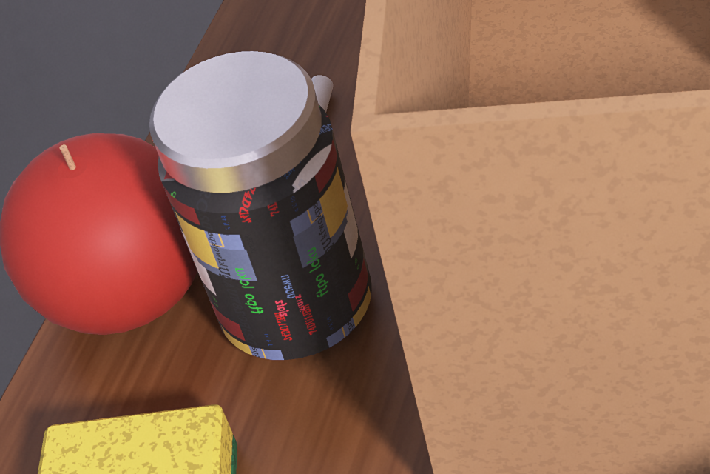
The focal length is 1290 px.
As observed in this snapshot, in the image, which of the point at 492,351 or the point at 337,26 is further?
the point at 337,26

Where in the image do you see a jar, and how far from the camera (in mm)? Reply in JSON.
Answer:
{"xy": [262, 203], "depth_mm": 412}

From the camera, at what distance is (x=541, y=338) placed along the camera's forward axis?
1.166 feet

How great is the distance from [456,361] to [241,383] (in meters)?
0.13

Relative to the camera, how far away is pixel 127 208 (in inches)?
17.93

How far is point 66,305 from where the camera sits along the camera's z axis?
18.19 inches

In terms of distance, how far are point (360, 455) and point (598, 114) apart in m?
0.19

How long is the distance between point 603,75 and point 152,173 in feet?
0.66

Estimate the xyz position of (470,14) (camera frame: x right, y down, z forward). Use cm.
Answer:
(5.3, -10.1, 58.6)

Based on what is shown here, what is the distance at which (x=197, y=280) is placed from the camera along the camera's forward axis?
513 millimetres

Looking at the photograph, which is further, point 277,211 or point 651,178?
point 277,211

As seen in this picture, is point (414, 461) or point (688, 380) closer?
point (688, 380)

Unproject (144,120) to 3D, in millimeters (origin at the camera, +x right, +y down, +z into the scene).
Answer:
(-324, -180, 1988)

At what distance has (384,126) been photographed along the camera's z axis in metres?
0.30

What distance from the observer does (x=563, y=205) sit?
315 millimetres

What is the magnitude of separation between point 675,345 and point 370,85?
0.11 m

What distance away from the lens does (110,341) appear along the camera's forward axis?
1.638 feet

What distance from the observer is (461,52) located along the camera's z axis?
0.53m
